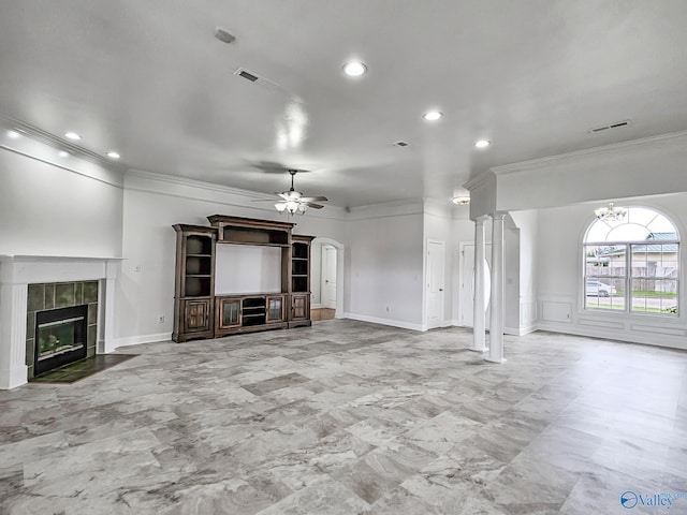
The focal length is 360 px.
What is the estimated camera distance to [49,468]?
2.56 m

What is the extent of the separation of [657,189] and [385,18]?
12.6 ft

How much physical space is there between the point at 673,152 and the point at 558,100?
1.92m

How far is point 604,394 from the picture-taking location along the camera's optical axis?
167 inches

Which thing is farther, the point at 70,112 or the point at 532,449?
the point at 70,112

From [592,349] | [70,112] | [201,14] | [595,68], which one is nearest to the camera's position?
[201,14]

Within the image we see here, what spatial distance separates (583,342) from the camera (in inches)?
278

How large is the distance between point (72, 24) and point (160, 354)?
4631 millimetres

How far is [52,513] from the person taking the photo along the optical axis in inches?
82.7

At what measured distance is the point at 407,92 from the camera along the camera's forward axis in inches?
125

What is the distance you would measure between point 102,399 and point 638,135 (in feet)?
21.2

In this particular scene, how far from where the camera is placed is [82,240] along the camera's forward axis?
5.32m

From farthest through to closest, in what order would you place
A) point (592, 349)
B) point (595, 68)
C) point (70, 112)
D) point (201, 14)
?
1. point (592, 349)
2. point (70, 112)
3. point (595, 68)
4. point (201, 14)

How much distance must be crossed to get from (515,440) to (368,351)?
10.7ft

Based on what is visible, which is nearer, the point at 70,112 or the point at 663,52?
the point at 663,52

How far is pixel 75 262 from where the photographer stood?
201 inches

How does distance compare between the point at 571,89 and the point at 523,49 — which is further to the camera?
the point at 571,89

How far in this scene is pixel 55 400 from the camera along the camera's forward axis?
3.81 meters

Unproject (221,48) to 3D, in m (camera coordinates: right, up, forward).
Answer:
(-0.87, 1.49, 2.59)

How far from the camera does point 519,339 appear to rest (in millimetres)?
7305

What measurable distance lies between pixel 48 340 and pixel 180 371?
5.93 feet

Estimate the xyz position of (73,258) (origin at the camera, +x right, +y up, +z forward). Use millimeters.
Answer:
(-3690, -7, 4965)

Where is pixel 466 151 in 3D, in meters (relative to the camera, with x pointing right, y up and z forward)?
(1.61, 1.38, 4.75)
